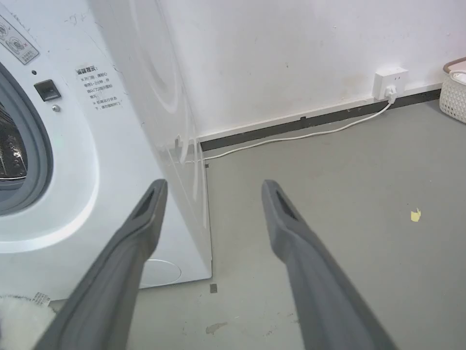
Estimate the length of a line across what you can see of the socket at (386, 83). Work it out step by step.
Real size ≈ 11.3 cm
Opposite edges: (374, 83), (406, 83)
Apparent size = 406 - 374 = 32 px
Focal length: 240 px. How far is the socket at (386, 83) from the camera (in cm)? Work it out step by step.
Distance = focal length * real size / apparent size = 240 * 11.3 / 32 = 84.8 cm
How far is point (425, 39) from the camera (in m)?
0.775
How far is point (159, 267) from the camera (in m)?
0.505
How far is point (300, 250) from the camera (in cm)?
8.3
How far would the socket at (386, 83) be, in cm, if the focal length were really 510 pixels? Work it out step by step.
Distance = focal length * real size / apparent size = 510 * 11.3 / 32 = 180.1 cm
